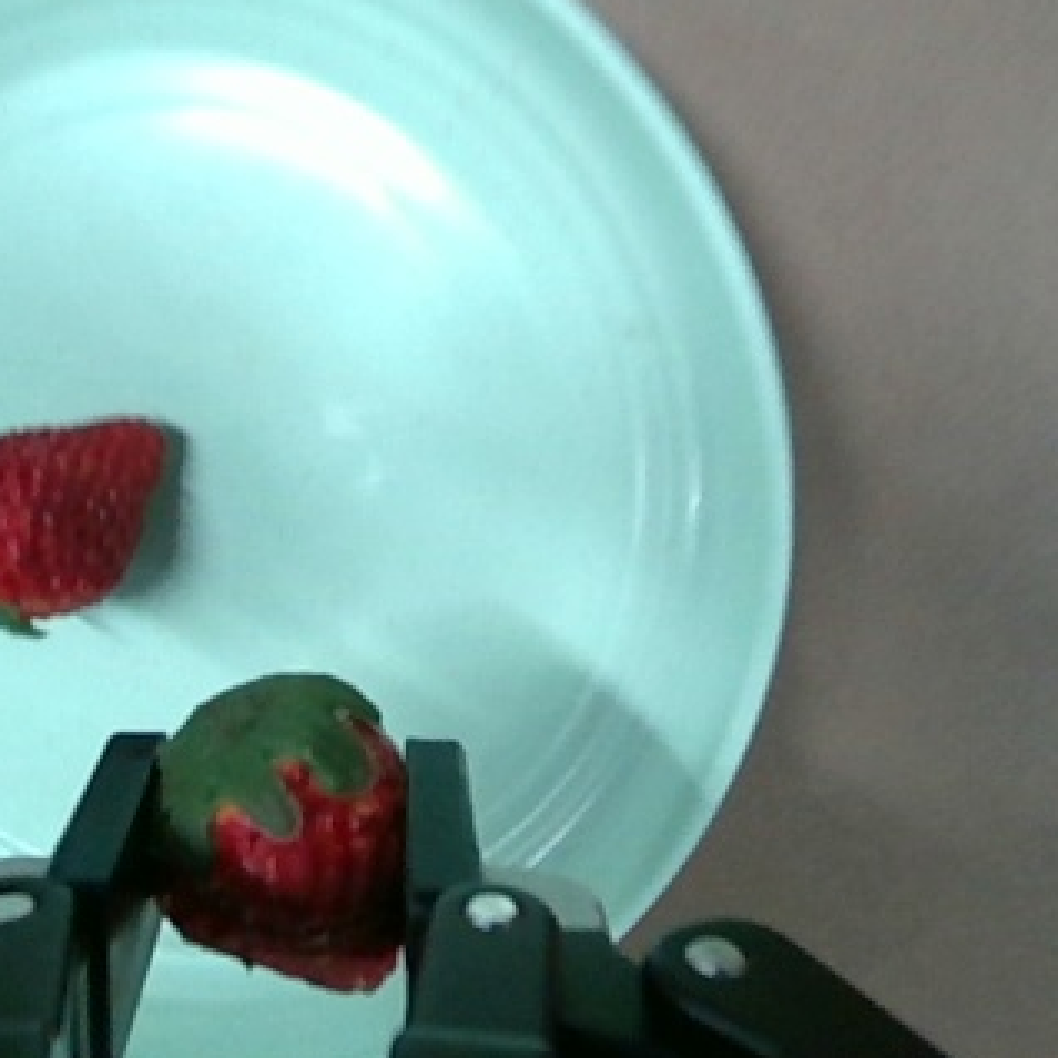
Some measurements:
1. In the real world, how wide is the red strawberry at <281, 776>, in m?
0.025 m.
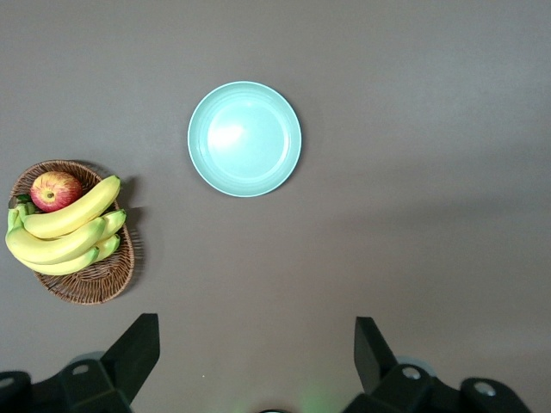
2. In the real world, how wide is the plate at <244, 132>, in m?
0.197 m.
